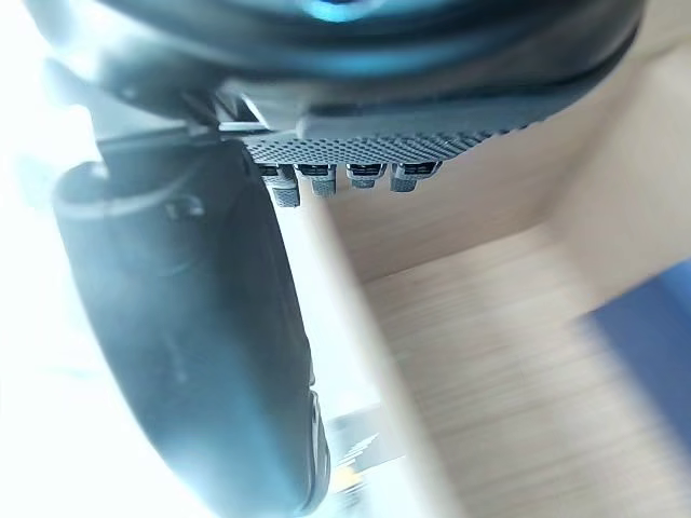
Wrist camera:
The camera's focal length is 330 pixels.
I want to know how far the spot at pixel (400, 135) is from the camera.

approximately 6.3 cm

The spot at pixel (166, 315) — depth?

approximately 5.4 cm

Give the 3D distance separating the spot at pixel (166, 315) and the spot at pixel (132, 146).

approximately 2.7 cm

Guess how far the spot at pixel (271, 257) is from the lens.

approximately 6.3 cm

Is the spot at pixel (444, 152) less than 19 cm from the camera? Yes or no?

yes

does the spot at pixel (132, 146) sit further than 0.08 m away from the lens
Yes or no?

no

